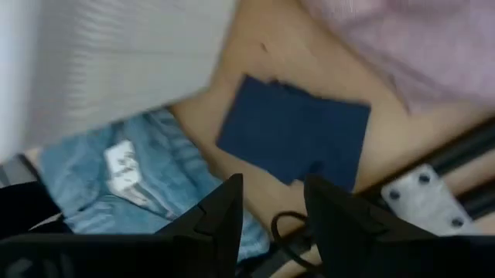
[request] To tow the white tag at (119, 154) further from the centre of the photo, which side of it should the rope be tied to, left or right?
(A) left (B) right
[reply] A
[request] With 12 o'clock as straight ahead, which is closer to the direction of the pink cloth at (425, 38) for a viewer at the camera looking where it looks: 9 o'clock or 3 o'clock?
(A) 3 o'clock (B) 9 o'clock
[reply] A
[request] The white tag at (119, 154) gets reached by a sideways scan starting at the image centre if the scan goes which way, left or right?
(A) left (B) right
[reply] A
